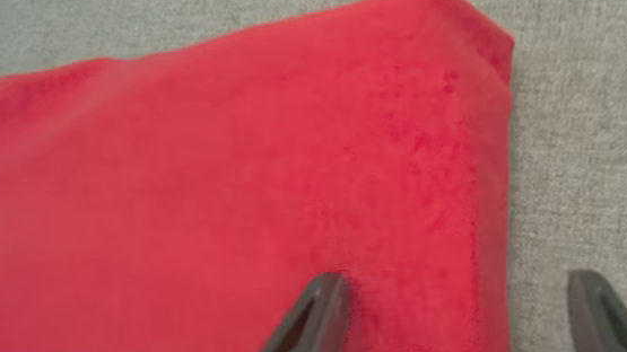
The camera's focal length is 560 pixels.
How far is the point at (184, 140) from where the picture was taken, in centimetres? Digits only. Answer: 14.3
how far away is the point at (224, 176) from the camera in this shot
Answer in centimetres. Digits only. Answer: 13.3
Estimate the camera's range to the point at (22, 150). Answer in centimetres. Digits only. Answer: 17.7
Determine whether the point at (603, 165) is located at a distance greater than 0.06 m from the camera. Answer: Yep.
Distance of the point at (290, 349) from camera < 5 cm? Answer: Nope.
